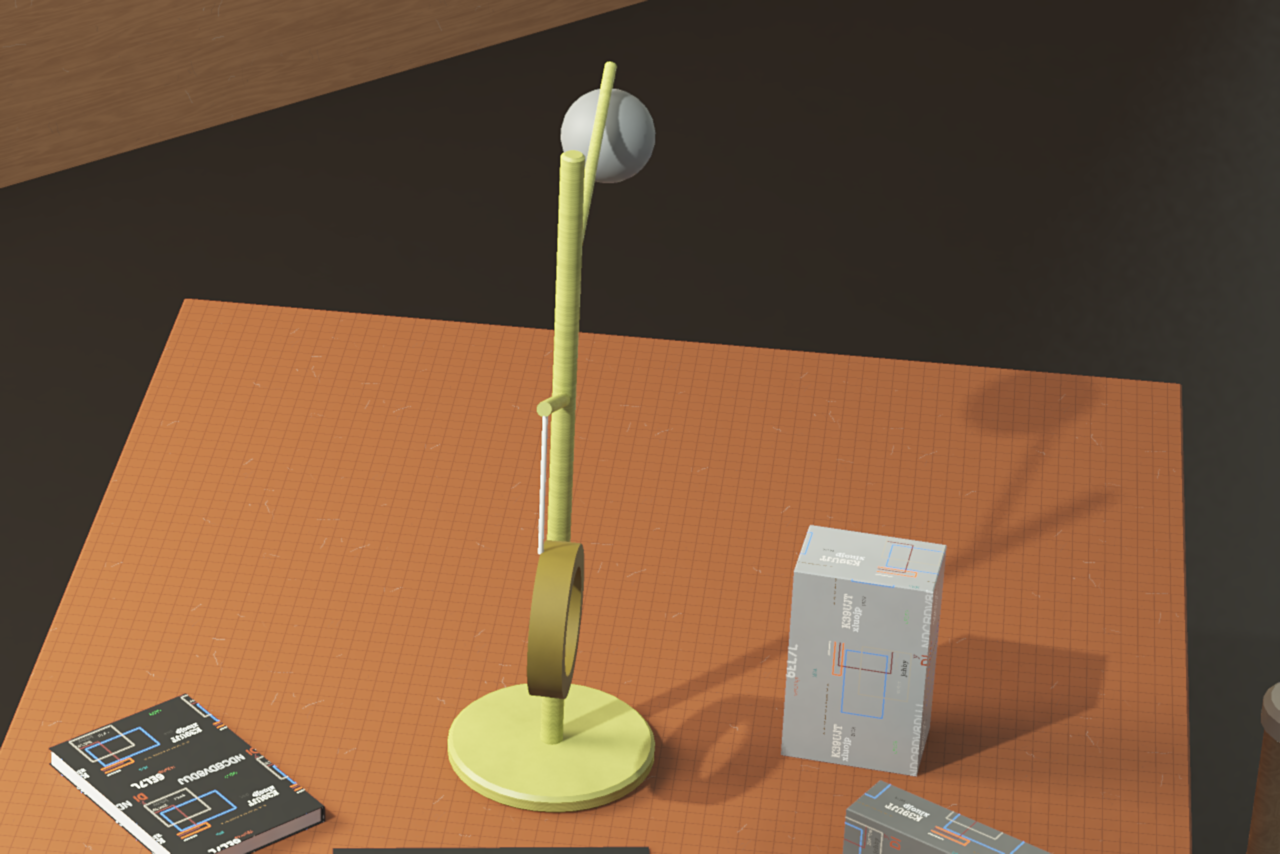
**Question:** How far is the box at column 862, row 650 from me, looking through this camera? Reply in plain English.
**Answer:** The picture puts the box at column 862, row 650 at a depth of 2.97 m.

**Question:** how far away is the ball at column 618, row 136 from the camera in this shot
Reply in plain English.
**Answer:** The ball at column 618, row 136 lies at roughly 2.91 m from the camera.

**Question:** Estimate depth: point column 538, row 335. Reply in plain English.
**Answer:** In this image, the depth of point column 538, row 335 is roughly 3.55 m.

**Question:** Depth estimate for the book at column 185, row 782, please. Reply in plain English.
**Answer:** The picture puts the book at column 185, row 782 at a depth of 2.94 m.

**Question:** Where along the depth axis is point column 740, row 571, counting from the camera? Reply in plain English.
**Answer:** From the lens, point column 740, row 571 is about 3.24 m away.

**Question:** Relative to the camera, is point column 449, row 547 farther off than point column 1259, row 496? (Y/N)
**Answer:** N

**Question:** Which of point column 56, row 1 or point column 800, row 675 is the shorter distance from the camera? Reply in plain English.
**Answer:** Between point column 800, row 675 and point column 56, row 1, the nearer to the camera turns out to be point column 800, row 675.

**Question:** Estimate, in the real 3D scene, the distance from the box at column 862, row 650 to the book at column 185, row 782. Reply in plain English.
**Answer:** From the box at column 862, row 650 to the book at column 185, row 782 it is 0.49 m.

